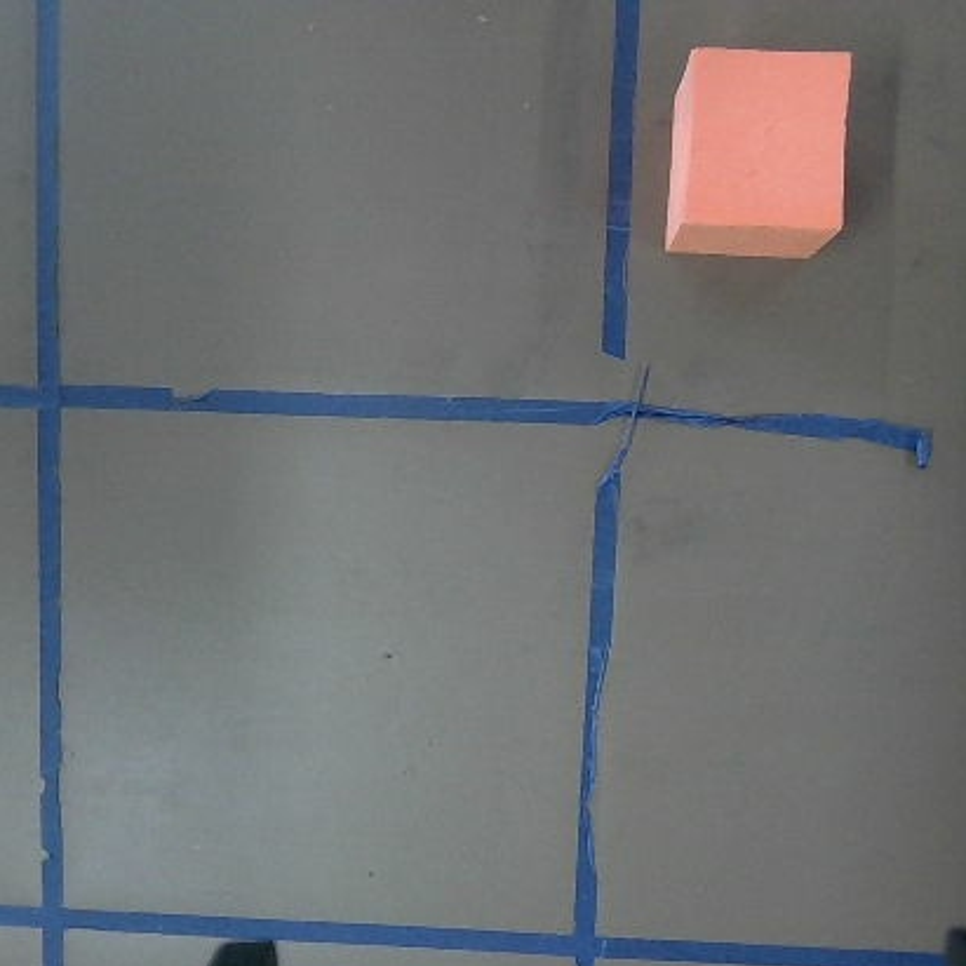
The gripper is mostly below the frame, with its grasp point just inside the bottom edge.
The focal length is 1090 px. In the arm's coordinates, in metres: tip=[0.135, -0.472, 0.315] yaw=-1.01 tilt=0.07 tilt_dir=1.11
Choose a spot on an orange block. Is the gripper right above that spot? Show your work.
Orange block: at (762, 116)
Going straight down, the gripper lands at: (582, 658)
Error right in the picture ≈ 0.069 m
Error up in the picture ≈ 0.204 m
Picture right, in the arm's axes = (cos(yaw), sin(yaw)) = (cos(-1.01), sin(-1.01)) = (0.532, -0.847)
Picture up, in the arm's axes = (-sin(yaw), cos(yaw)) = (0.847, 0.532)
Move = error right × picture right + error up × picture up = 0.069 × (0.532, -0.847) + 0.204 × (0.847, 0.532) = (0.209, 0.050) m
Goal = tip + move = (0.135, -0.472) + (0.209, 0.050) = (0.344, -0.422) m
Distance to move = √(0.209² + 0.050²) = 0.215 m
Lined up (within 0.02 m)? 0.215 ≥ 0.02, so no
